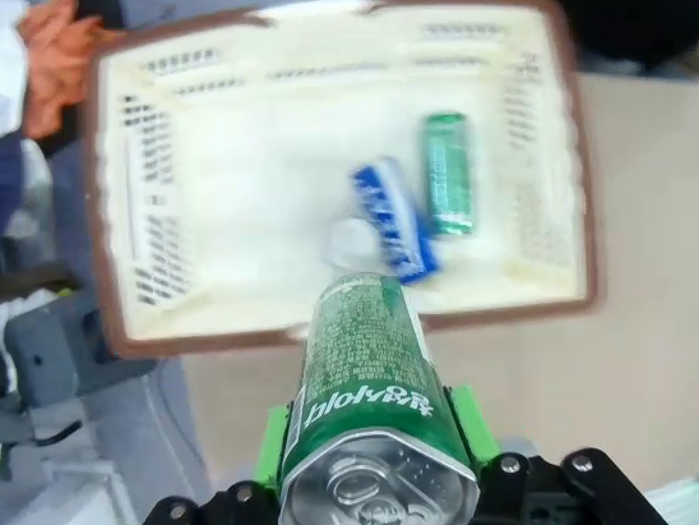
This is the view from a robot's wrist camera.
Of the held green can seen at (365, 378) and the spot at (660, 222), the camera is farther from the spot at (660, 222).
The distance between the lens and the basket seen at (207, 174) is 51.9 cm.
Seen from the camera, the blue-and-white can seen at (392, 219) lies at a depth of 47.1 cm.
Measured point to point, the held green can seen at (365, 378) and the basket seen at (207, 174) are 45.4 cm apart.
Ranking the spot at (0, 285) and the spot at (510, 208) by depth, the farther comes out as the spot at (0, 285).
